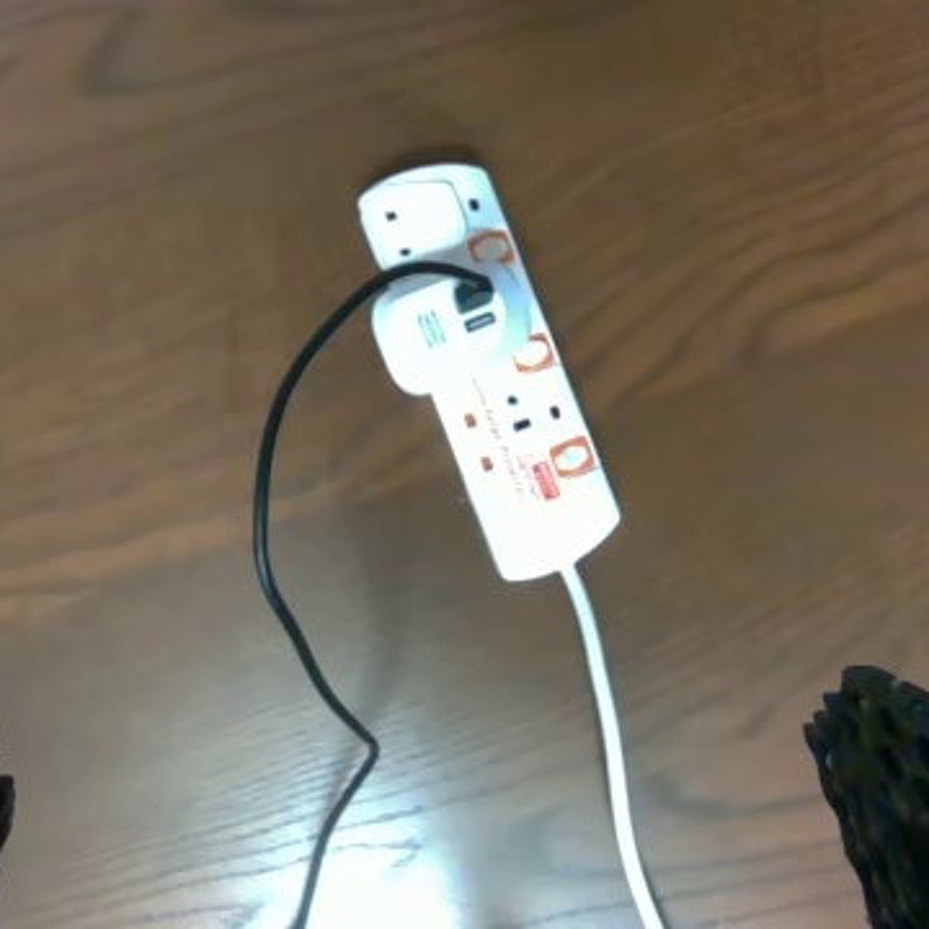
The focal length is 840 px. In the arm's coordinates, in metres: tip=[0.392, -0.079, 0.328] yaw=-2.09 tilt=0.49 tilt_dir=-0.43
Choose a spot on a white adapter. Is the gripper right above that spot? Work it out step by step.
White adapter: pixel (468, 349)
Where the gripper would land: (412, 565)
Error right in the image ≈ 0.025 m
Error up in the image ≈ 0.101 m
Image right, in the arm's axes = (cos(yaw), sin(yaw)) = (cos(-2.09), sin(-2.09)) = (-0.496, -0.868)
Image up, in the arm's axes = (-sin(yaw), cos(yaw)) = (0.868, -0.496)
Move = error right · image right + error up · image up = 0.025 · (-0.496, -0.868) + 0.101 · (0.868, -0.496) = (0.075, -0.072) m
Target = tip + move = (0.392, -0.079) + (0.075, -0.072) = (0.467, -0.151) m
Length of the move = √(0.075² + (-0.072)²) = 0.104 m
Lined up (within 0.02 m)? 0.104 ≥ 0.02, so no
